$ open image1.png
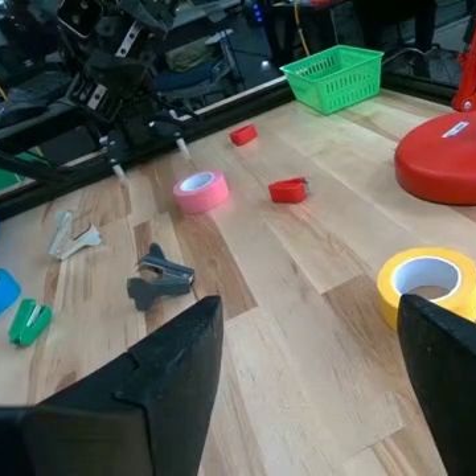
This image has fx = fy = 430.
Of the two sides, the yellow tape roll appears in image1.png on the right.
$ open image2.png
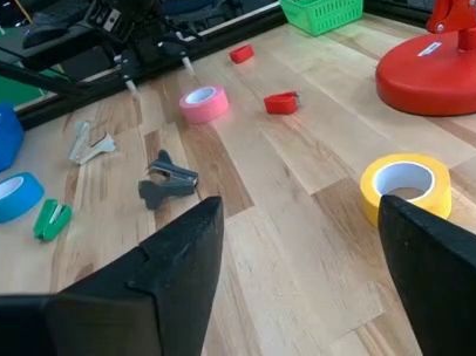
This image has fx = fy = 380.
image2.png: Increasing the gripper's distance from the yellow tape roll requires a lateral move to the left.
